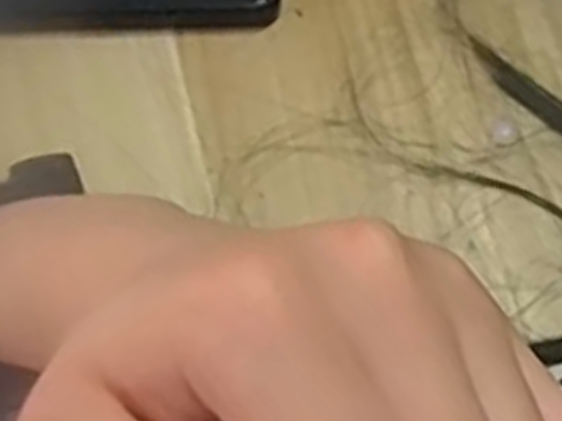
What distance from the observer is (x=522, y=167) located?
1.209 ft

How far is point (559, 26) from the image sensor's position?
39.2 cm

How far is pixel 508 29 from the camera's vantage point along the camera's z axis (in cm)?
39.1

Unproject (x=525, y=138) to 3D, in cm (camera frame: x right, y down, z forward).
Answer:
(8.0, -2.4, 37.3)

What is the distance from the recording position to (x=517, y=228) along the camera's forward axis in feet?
1.180

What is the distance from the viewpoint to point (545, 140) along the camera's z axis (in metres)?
0.373

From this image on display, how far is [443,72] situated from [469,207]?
51 millimetres

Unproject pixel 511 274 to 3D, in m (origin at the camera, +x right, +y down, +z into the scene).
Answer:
(0.071, 0.020, 0.352)

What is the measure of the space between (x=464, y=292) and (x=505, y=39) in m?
0.209

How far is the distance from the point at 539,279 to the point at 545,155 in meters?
0.044

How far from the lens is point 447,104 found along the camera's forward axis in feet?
1.245

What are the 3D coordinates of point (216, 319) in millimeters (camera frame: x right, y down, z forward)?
(-10, 17, 179)

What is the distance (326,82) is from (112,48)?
2.92 inches

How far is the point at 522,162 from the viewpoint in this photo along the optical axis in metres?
0.369

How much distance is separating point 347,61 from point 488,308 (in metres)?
0.196

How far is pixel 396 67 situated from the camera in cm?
38.4

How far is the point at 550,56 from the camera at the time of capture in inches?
15.18
